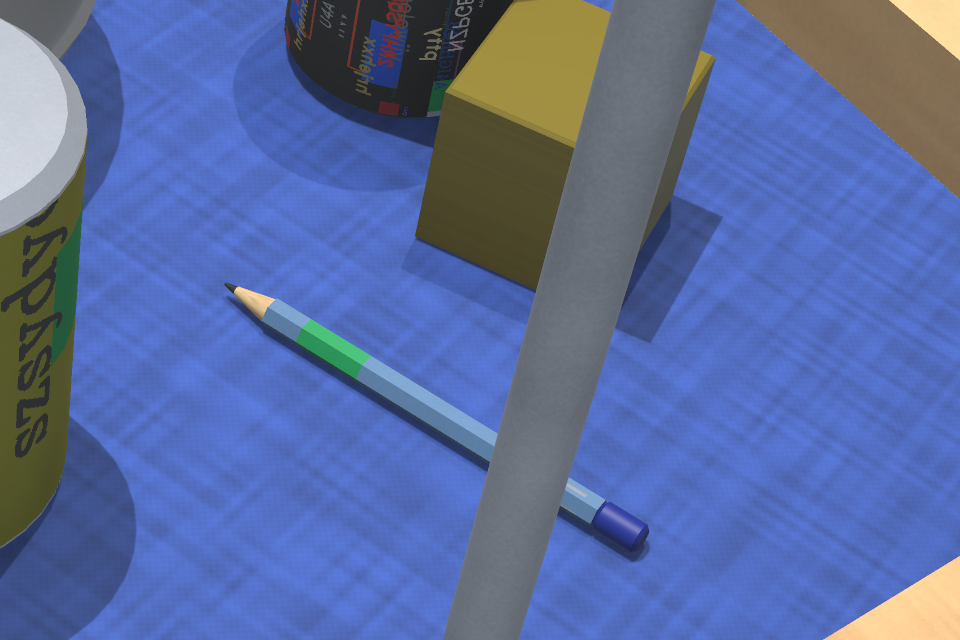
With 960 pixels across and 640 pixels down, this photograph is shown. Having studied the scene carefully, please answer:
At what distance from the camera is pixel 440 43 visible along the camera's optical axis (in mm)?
630

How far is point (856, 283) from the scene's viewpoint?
64.2cm

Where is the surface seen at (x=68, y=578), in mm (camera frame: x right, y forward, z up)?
(-92, 535, -58)

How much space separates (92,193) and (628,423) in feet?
0.49

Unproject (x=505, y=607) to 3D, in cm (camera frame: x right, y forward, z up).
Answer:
(0.4, 39.6, -4.8)

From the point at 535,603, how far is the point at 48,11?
0.20 meters

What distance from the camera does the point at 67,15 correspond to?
0.61 m

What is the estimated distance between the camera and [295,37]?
652 mm

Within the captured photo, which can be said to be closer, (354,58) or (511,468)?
(511,468)

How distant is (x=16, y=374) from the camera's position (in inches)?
19.40

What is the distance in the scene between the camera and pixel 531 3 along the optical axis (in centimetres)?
61.5

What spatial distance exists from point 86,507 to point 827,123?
253 millimetres

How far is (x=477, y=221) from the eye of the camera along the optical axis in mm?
612

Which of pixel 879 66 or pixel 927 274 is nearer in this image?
pixel 879 66

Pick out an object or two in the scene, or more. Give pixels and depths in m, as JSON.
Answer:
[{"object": "pencil", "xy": [430, 410], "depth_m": 0.578}]

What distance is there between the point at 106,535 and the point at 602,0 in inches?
9.73

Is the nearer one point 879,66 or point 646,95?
point 879,66

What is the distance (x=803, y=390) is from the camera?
0.61 m
